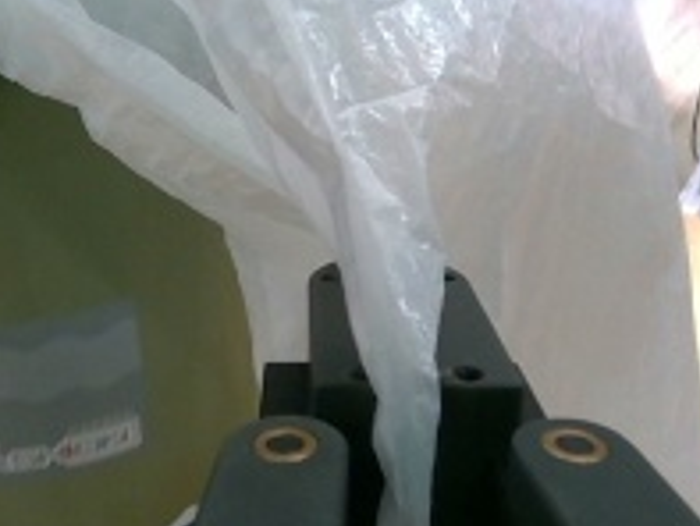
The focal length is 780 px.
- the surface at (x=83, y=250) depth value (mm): 165
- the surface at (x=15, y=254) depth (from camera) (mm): 158
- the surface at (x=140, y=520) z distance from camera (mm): 225
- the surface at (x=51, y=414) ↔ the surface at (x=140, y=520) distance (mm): 57
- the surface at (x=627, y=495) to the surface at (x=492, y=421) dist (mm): 17
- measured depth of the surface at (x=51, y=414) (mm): 186
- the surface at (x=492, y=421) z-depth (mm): 78
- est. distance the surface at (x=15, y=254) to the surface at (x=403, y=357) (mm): 108
